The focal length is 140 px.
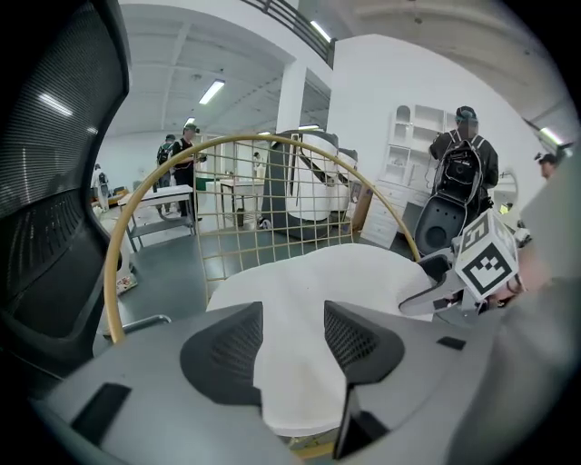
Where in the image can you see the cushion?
(318,291)

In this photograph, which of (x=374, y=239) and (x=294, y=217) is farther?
(x=374, y=239)

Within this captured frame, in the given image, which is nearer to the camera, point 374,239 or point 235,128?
point 374,239

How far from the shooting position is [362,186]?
1.446 meters

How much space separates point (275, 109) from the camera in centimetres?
318.0

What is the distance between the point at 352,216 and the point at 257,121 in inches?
195.91

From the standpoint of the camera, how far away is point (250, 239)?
4.478ft

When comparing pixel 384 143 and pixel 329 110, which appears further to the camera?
pixel 329 110

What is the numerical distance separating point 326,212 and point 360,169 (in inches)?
46.64

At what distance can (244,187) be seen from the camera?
1.734 meters

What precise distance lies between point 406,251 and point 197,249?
2.393 metres

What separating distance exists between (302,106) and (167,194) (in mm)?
3859

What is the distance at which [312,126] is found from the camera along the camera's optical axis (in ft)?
11.595

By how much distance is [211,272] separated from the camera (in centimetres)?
88.4

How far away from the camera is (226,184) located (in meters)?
1.673

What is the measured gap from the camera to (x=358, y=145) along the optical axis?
1804mm

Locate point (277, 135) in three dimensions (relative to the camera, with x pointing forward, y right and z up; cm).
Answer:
(114.3, -14.7, 94.0)

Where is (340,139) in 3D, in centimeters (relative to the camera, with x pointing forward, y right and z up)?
(195.6, 80.3, 158.1)
